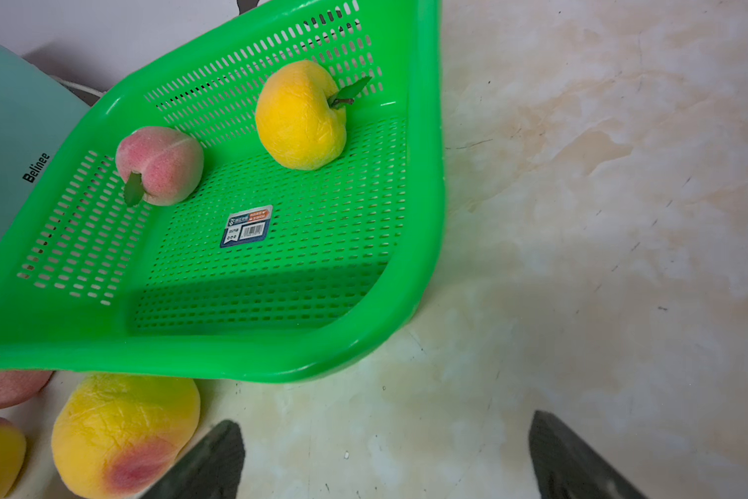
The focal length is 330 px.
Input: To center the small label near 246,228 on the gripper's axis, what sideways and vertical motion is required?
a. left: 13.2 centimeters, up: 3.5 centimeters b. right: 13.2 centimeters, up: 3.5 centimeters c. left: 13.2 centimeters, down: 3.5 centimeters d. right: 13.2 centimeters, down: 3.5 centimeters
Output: c
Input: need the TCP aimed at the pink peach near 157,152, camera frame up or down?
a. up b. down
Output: a
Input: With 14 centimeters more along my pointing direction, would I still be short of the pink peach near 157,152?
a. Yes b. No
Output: a
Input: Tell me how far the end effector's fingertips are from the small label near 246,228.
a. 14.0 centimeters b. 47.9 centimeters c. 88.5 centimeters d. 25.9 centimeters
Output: d
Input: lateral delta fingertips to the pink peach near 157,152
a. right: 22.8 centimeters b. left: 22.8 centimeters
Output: b
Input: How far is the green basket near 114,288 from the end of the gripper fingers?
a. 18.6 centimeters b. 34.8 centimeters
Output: b
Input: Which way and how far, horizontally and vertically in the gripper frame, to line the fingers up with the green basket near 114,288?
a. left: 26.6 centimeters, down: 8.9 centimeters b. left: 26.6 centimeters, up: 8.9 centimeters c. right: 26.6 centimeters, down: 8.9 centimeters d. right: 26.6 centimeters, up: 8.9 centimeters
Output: a
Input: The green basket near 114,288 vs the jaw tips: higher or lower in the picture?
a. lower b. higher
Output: b
